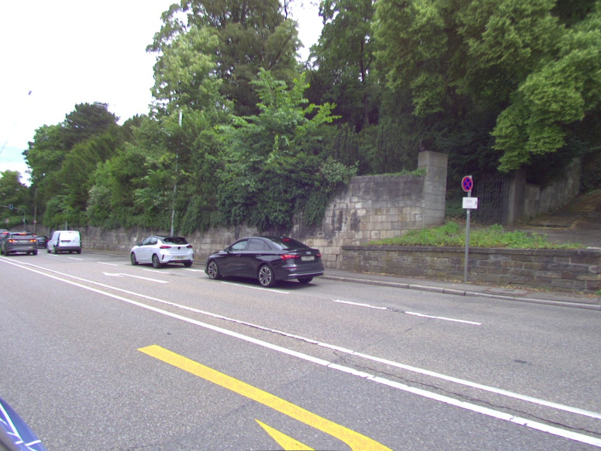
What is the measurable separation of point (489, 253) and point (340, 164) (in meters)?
6.22

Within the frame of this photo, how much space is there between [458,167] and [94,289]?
50.9 feet

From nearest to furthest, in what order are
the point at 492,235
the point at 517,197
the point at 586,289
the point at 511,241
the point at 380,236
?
the point at 586,289 → the point at 511,241 → the point at 492,235 → the point at 380,236 → the point at 517,197

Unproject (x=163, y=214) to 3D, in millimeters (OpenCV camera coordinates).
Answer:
(-8837, -689, 24226)

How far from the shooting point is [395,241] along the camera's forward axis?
12.9 metres

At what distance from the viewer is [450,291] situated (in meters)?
9.64

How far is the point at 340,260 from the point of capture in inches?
404

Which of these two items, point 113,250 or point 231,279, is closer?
point 231,279

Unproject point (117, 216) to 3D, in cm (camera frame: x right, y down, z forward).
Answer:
(-1461, -70, 2992)

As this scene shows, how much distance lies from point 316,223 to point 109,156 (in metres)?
32.5

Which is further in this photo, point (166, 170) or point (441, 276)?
point (166, 170)

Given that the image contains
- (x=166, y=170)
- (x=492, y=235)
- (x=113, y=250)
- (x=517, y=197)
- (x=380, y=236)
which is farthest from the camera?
(x=113, y=250)

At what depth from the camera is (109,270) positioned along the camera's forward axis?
15.2 m

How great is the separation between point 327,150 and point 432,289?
7279 millimetres

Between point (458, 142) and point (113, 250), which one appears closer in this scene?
point (458, 142)

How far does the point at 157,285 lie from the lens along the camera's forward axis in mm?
10460

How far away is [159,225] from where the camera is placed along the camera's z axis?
2482cm

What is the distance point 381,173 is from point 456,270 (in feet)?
15.2

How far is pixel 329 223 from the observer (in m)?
14.6

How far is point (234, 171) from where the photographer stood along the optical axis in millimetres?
19768

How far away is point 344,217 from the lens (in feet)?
46.4

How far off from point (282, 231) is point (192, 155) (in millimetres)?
8279

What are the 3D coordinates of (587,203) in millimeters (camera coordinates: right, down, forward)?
(14206, -1084, 18574)
